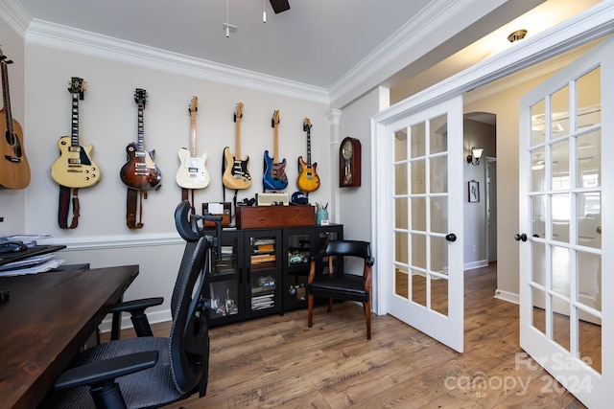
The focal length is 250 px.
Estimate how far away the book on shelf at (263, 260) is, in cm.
249.2
